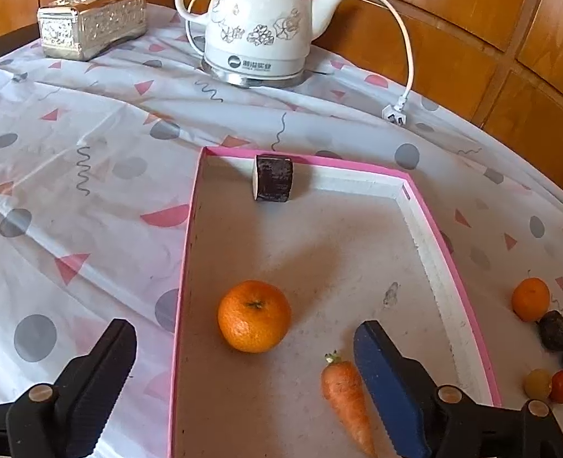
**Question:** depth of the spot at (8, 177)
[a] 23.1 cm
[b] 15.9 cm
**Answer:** a

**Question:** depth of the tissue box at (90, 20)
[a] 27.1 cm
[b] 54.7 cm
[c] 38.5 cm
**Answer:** c

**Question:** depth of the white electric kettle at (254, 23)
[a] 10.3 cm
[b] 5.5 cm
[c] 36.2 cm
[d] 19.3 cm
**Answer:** c

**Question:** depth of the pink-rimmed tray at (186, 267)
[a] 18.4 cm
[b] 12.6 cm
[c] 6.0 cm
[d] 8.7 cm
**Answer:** a

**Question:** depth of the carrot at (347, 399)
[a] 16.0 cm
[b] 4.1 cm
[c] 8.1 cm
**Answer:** a

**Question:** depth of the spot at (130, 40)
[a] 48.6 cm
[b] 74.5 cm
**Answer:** a

